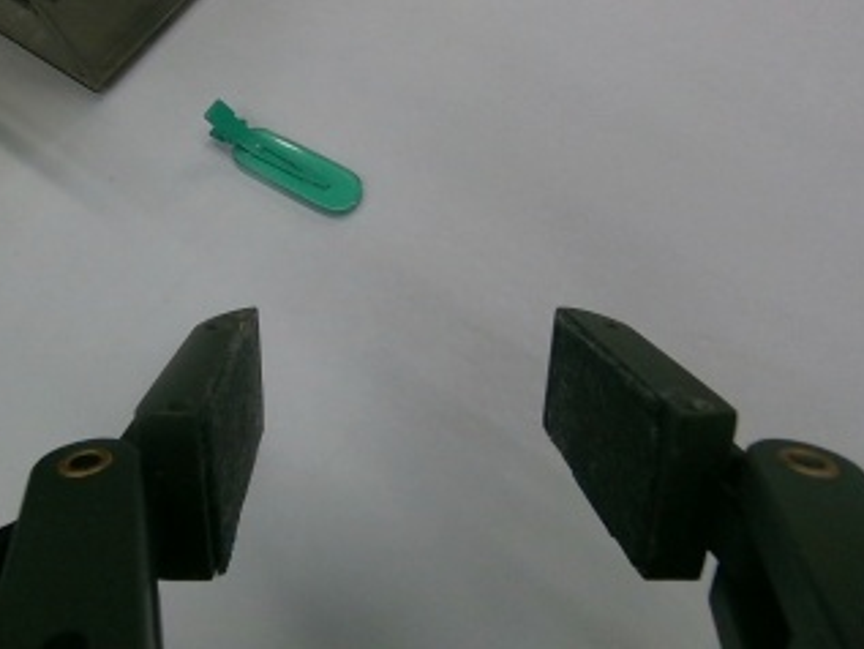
Question: Is the green clip at <287, 164>'s width under 3 cm?
Answer: Yes

Question: What's the z-distance of the green clip at <287, 164> from the camera, in cm?
Answer: 18.0 cm

Question: Tell me the actual length of the green clip at <287, 164>. I need it in cm.
Answer: 5.3 cm

